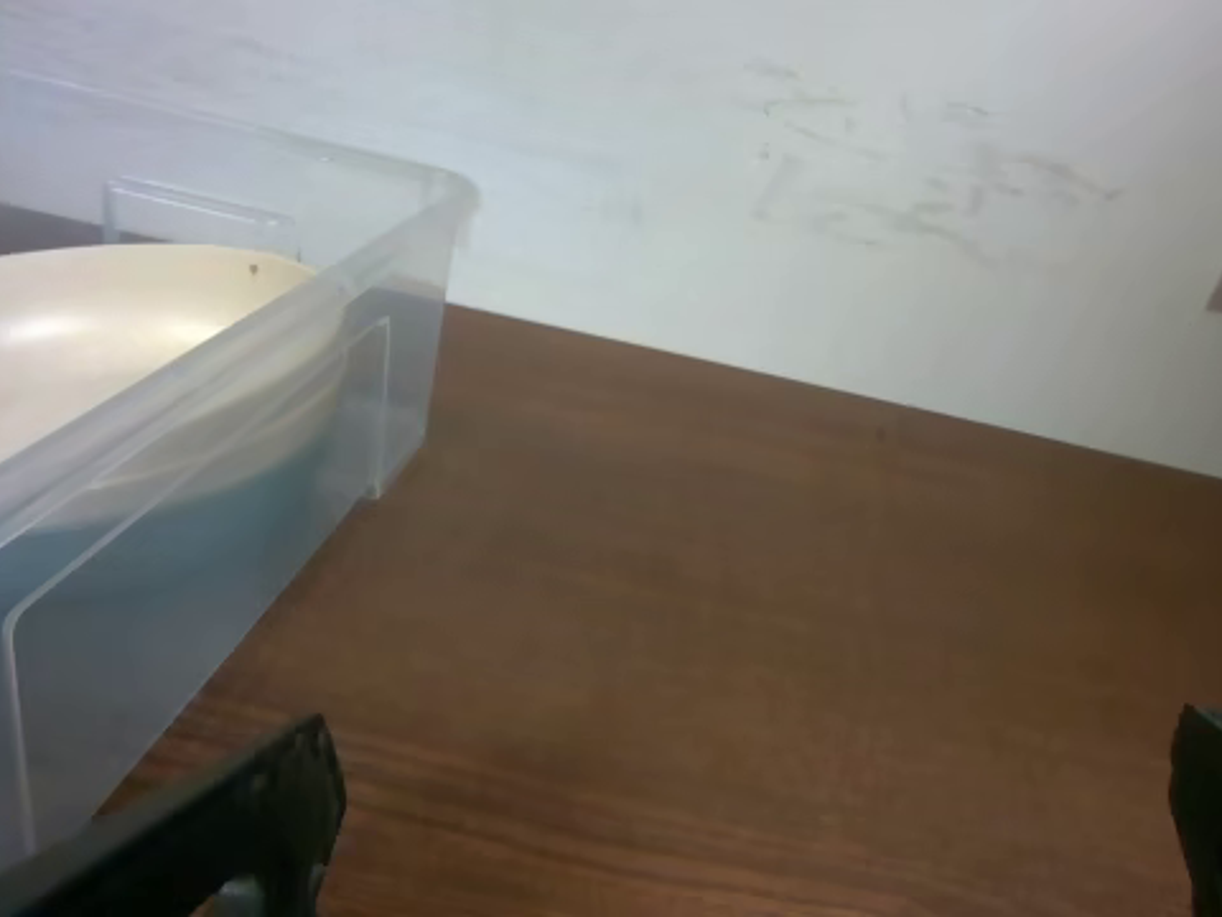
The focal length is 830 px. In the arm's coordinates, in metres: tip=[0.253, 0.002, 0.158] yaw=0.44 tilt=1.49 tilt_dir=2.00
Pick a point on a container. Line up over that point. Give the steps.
Container: at (108, 587)
Spot straight below the gripper: below the image
Error right in the image ≈ -0.150 m
Error up in the image ≈ 0.105 m
Image right, in the arm's axes = (cos(yaw), sin(yaw)) = (cos(0.44), sin(0.44)) = (0.905, 0.426)
Image up, in the arm's axes = (-sin(yaw), cos(yaw)) = (-0.426, 0.905)
Move = error right · image right + error up · image up = -0.150 · (0.905, 0.426) + 0.105 · (-0.426, 0.905) = (-0.180, 0.031) m
New position = tip + move = (0.253, 0.002) + (-0.180, 0.031) = (0.073, 0.033) m
Length of the move = √((-0.180)² + 0.031²) = 0.183 m
Lined up before the move (within 0.02 m)? 0.183 ≥ 0.02, so no
